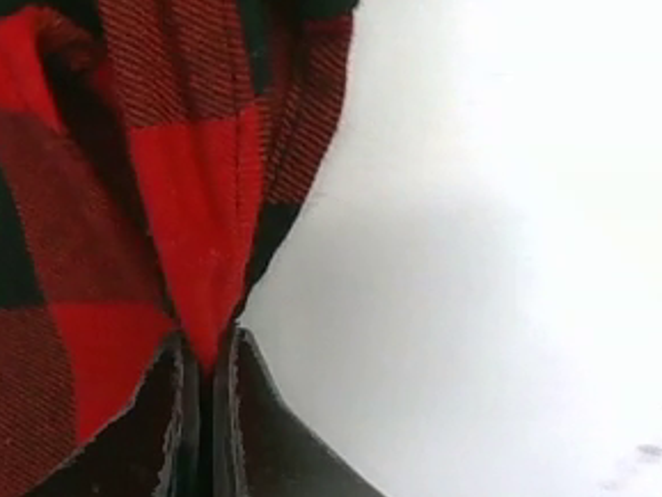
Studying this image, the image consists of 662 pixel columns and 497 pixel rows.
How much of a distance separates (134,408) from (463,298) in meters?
0.064

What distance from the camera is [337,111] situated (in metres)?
0.143

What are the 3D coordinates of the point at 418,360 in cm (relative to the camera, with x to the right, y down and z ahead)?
(1.4, 1.9, 15.3)

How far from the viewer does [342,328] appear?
0.154 m

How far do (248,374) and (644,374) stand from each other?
0.219 feet

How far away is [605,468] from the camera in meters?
0.153

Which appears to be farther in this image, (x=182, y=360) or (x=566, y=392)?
(x=566, y=392)

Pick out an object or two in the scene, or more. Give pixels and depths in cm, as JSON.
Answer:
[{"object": "hem", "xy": [209, 351], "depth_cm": 13.1}]

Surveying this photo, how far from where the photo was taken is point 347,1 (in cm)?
13.7

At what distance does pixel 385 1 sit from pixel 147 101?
41 mm

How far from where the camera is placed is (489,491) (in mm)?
156

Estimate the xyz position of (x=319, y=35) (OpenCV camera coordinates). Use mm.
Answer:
(-2, -33, 139)

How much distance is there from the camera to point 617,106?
0.462 ft

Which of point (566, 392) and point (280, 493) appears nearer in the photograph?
point (280, 493)

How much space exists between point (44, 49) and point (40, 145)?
1.6cm

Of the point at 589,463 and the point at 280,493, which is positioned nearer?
the point at 280,493

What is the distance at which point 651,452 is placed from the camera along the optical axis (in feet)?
0.496

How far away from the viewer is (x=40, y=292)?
153 mm
